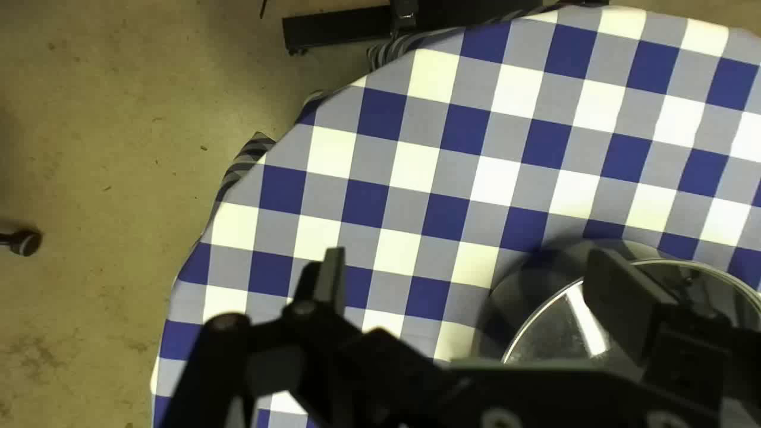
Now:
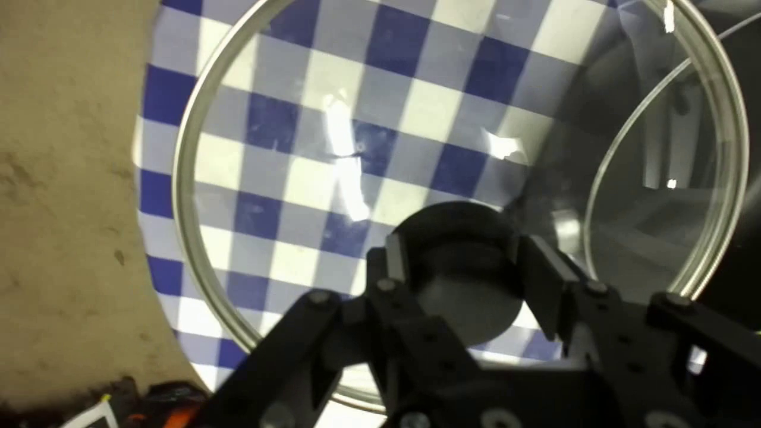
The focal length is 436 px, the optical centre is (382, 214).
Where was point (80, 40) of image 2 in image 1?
[111, 236]
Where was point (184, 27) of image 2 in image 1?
[194, 294]
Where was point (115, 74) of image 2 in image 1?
[138, 260]
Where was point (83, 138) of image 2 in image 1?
[106, 318]
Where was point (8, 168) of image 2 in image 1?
[35, 352]
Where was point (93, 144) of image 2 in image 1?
[114, 323]
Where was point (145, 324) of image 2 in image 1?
out of view
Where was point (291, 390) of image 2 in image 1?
on the gripper
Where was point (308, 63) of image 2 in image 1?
hidden
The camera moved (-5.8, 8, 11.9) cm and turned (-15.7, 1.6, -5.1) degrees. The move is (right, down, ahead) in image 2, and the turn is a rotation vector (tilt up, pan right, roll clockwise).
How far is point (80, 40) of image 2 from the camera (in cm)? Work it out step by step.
Same point in image 1: (111, 236)
Lens distortion: small
With the camera's turn undone = (111, 236) rotated by (15.7, -1.6, 5.1) degrees = (89, 88)
Parallax in y = 88 - 40 = 48 px
Pixels from centre = 88 - 214 = -126 px
Depth = (focal length × move down - pixels from centre × move ahead) / parallax = (436 × 8 - (-126) × 11.9) / 48 = (3488 - (-1499.4)) / 48 = 4987.4 / 48 = 103.9 cm
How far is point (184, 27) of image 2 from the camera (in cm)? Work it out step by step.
Same point in image 1: (194, 294)
Lens distortion: small
With the camera's turn undone = (194, 294) rotated by (15.7, -1.6, 5.1) degrees = (180, 156)
Parallax in y = 156 - 27 = 129 px
Pixels from centre = 156 - 214 = -58 px
Depth = (focal length × move down - pixels from centre × move ahead) / parallax = (436 × 8 - (-58) × 11.9) / 129 = (3488 - (-690.2)) / 129 = 4178.2 / 129 = 32.4 cm
